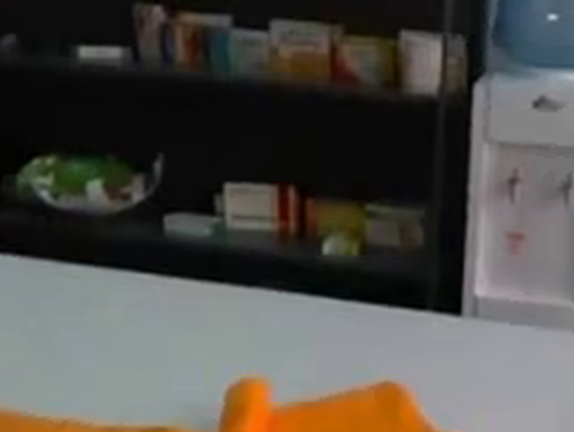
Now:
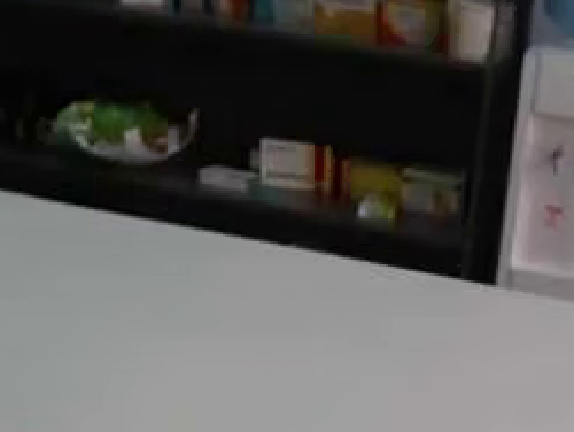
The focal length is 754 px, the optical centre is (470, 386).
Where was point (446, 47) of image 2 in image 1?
[399, 82]
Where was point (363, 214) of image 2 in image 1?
[328, 252]
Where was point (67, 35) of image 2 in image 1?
[30, 92]
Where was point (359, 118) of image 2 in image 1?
[321, 157]
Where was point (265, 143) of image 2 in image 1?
[228, 187]
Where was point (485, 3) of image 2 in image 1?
[433, 37]
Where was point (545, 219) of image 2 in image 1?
[507, 246]
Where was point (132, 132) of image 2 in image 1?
[94, 183]
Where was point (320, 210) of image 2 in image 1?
[285, 250]
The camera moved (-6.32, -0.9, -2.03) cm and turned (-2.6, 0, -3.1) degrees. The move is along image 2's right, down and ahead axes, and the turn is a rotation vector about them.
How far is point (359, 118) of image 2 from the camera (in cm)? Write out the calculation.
In image 1: (321, 157)
Lens distortion: small
Without the rotation = (321, 157) rotated by (2.6, 0, 3.1) degrees = (332, 111)
Parallax in x = 332 - 359 = -27 px
Pixels from centre = 332 - 470 = -138 px
Depth = (focal length · move right - pixels from centre · move ahead) / parallax = (754 · (-6.32) - (-138) · (-2.03)) / (-27) = (-4765.28 - 280.14) / (-27) = -5045.42 / (-27) = 186.9 cm
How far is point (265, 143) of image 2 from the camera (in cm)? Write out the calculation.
In image 1: (228, 187)
Lens distortion: small
Without the rotation = (228, 187) rotated by (2.6, 0, 3.1) degrees = (237, 137)
Parallax in x = 237 - 265 = -28 px
Pixels from centre = 237 - 470 = -233 px
Depth = (focal length · move right - pixels from centre · move ahead) / parallax = (754 · (-6.32) - (-233) · (-2.03)) / (-28) = (-4765.28 - 472.99) / (-28) = -5238.27 / (-28) = 187.1 cm
